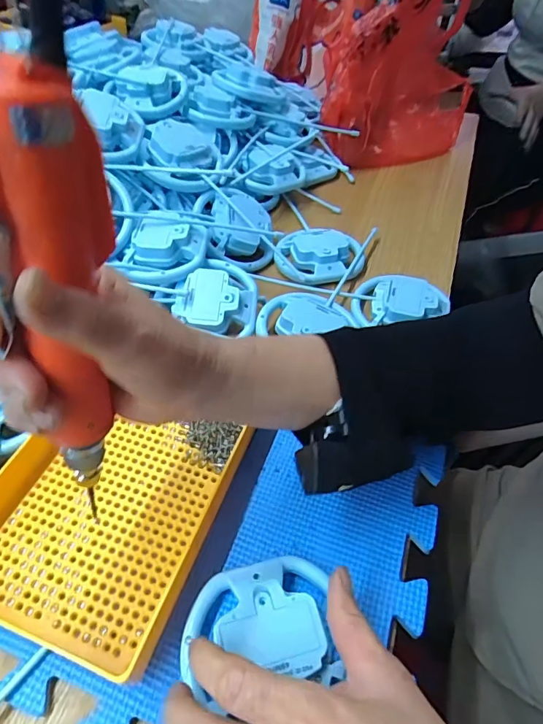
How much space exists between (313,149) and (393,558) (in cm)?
58.2

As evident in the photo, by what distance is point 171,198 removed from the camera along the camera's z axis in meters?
0.524

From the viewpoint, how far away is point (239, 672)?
0.670ft

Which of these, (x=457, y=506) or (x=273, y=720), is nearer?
(x=273, y=720)

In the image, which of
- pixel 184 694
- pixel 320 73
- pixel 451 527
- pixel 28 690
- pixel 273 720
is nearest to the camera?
pixel 273 720

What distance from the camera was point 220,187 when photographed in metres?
0.523

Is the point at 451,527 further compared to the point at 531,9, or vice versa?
the point at 531,9

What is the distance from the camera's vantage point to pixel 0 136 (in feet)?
0.467

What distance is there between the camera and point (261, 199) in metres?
0.616

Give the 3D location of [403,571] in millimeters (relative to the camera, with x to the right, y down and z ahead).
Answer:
(90, 143, 308)

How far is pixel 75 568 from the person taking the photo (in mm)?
295

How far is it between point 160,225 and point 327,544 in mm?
338

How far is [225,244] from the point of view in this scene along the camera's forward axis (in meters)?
0.508

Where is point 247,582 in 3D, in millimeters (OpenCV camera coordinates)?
(-15, 139, 283)

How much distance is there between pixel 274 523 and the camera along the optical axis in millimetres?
328

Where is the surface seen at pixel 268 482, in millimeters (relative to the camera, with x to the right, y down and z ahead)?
(-3, 93, 348)

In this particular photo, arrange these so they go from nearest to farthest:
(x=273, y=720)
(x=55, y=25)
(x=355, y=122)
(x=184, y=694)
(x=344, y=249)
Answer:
(x=55, y=25)
(x=273, y=720)
(x=184, y=694)
(x=344, y=249)
(x=355, y=122)

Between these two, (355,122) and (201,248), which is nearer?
(201,248)

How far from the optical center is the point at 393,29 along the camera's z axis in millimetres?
709

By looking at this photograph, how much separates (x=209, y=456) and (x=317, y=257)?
0.899 feet

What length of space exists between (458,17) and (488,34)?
786mm

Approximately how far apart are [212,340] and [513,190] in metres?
1.269

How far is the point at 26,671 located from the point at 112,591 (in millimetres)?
61
